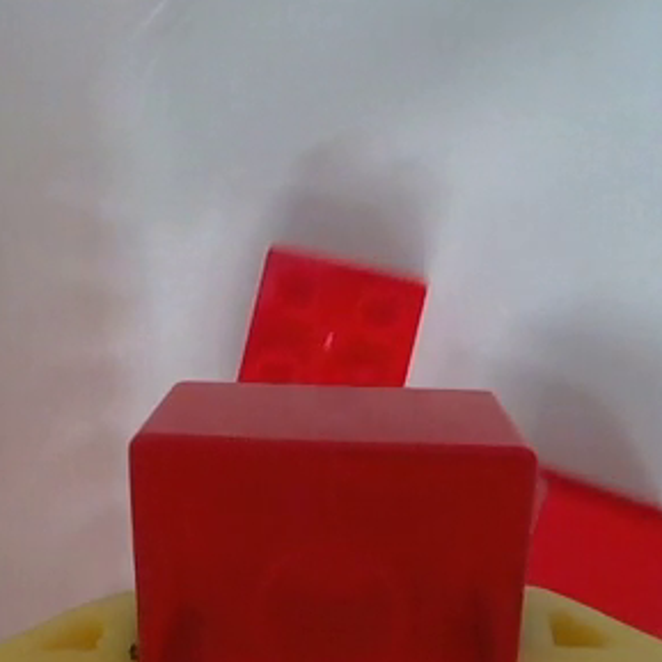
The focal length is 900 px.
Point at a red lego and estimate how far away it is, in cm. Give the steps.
Pixel: (331, 534)
Endpoints: (138, 613), (518, 613)
Size in pixels = 518 - 138 = 380 px
Actual size: about 2.8 cm
Distance = focal length * actual size / size in pixels = 900 * 2.8 / 380 = 6.6 cm
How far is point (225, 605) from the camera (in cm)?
6.5
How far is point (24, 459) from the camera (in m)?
0.15
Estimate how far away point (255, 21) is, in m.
0.19
